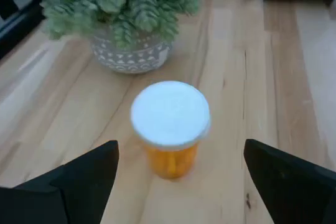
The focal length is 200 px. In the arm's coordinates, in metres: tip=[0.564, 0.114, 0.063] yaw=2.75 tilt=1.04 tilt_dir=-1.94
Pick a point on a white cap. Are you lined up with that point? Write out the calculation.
White cap: pixel (170, 127)
Where the gripper would land if lowered vertically: (183, 149)
Error right in the image ~ -0.007 m
Error up in the image ~ 0.009 m
Image right, in the arm's axes = (cos(yaw), sin(yaw)) = (cos(2.75), sin(2.75)) = (-0.924, 0.382)
Image up, in the arm's axes = (-sin(yaw), cos(yaw)) = (-0.382, -0.924)
Move = error right * image right + error up * image up = -0.007 * (-0.924, 0.382) + 0.009 * (-0.382, -0.924) = (0.003, -0.011) m
Goal = tip + move = (0.564, 0.114) + (0.003, -0.011) = (0.567, 0.103) m
Distance to move = sqrt(0.003**2 + (-0.011)**2) = 0.011 m
Lined up (within 0.02 m)? 0.011 < 0.02, so yes
